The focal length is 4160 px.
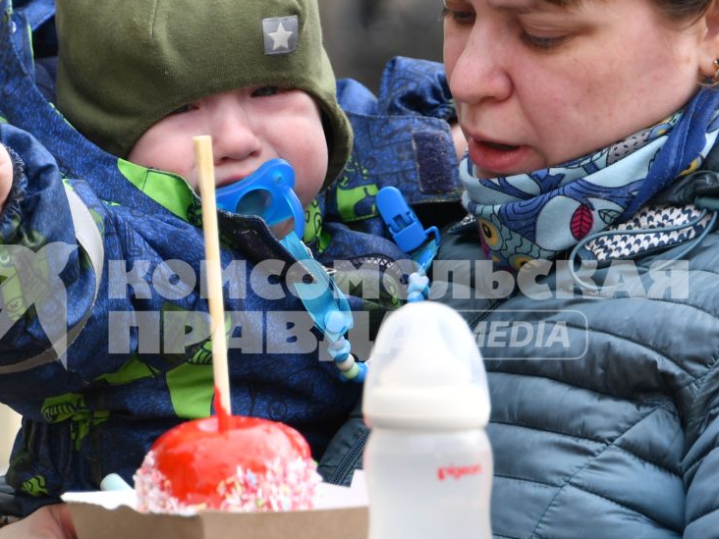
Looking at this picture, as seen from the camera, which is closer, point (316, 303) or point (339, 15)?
point (316, 303)

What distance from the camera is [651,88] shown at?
3640 mm

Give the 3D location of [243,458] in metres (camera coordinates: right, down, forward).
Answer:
(-0.08, 0.14, 3.00)

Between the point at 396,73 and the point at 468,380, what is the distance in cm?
187

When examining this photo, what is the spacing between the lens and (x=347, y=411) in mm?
4300

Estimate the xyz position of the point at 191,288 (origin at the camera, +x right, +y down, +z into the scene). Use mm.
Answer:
(-167, 18, 4119)

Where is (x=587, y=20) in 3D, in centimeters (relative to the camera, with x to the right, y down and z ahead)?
(20, -22, 359)

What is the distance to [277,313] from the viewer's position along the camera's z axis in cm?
416

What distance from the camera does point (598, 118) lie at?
3.65 metres

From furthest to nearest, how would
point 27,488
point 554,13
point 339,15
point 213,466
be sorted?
point 339,15 → point 27,488 → point 554,13 → point 213,466

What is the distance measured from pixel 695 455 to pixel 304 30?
1217mm

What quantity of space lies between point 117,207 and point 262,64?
0.79 ft

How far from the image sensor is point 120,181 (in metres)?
4.19

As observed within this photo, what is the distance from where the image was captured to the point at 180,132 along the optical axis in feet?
14.0

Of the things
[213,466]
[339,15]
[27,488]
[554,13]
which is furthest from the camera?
[339,15]

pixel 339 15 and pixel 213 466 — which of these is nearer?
pixel 213 466

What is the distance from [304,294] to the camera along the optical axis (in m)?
4.14

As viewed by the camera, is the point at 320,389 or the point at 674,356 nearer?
the point at 674,356

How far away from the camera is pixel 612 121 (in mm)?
3651

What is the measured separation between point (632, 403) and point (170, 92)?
3.24 ft

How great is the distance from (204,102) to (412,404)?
1.45m

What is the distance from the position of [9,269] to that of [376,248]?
782 millimetres

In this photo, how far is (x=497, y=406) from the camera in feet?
11.5
